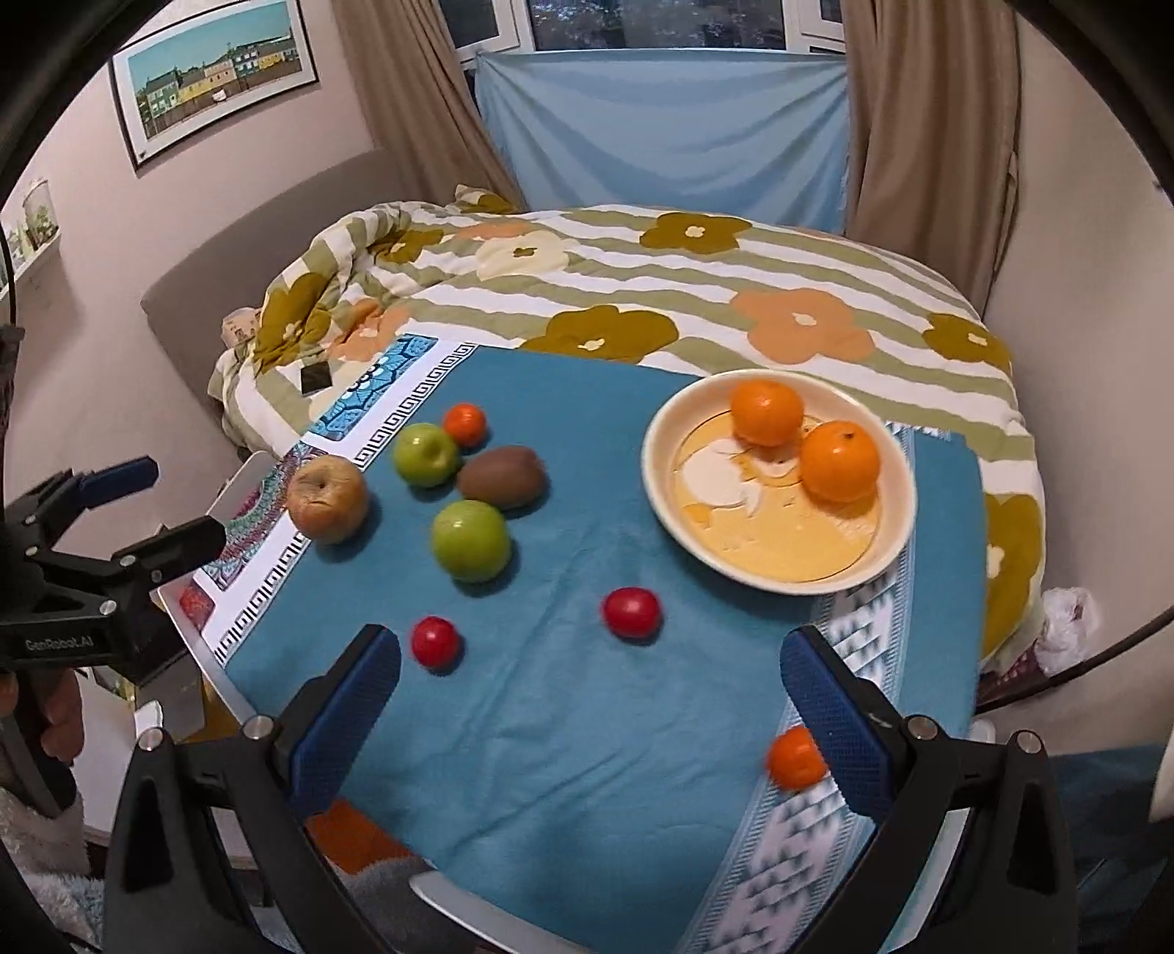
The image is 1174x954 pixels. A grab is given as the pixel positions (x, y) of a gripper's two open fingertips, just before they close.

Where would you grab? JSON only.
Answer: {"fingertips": [[430, 580], [520, 521]]}

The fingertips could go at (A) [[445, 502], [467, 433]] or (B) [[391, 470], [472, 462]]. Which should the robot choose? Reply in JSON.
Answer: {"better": "B", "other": "slips"}

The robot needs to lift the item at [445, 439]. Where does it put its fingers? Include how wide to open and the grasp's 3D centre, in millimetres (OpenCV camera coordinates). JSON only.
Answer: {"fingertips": [[387, 466], [478, 465]], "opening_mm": 87, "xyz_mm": [-129, -31, 351]}

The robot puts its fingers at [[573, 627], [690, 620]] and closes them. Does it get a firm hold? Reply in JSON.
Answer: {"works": true}

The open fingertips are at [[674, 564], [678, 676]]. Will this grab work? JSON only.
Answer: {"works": false, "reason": "slips"}

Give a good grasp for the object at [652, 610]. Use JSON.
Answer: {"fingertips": [[628, 657], [632, 582]]}

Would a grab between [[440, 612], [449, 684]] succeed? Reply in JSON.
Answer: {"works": true}

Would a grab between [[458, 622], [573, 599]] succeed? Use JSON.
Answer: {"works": false, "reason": "finger_hits_object"}

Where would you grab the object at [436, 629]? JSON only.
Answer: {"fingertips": [[415, 680], [466, 616]]}

